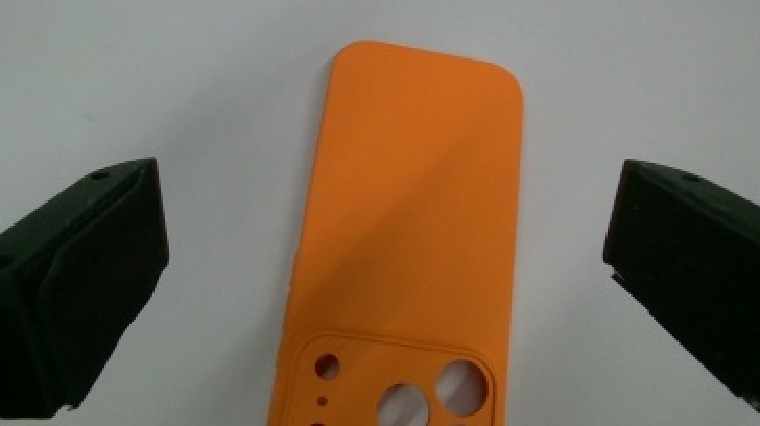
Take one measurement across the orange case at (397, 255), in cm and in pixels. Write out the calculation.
Physical size ≈ 12.1 cm
Endpoints: (389, 386), (410, 48)
Apparent size = √((410 - 389)² + (386 - 48)²) = 339 px
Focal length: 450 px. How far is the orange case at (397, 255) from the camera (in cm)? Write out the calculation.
Depth = focal length × physical size / apparent size = 450 × 12.1 / 339 = 16.1 cm
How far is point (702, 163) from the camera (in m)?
0.190
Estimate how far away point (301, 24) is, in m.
0.187
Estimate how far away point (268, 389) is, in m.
0.152
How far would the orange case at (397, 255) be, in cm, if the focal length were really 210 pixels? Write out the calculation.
Depth = focal length × physical size / apparent size = 210 × 12.1 / 339 = 7.5 cm
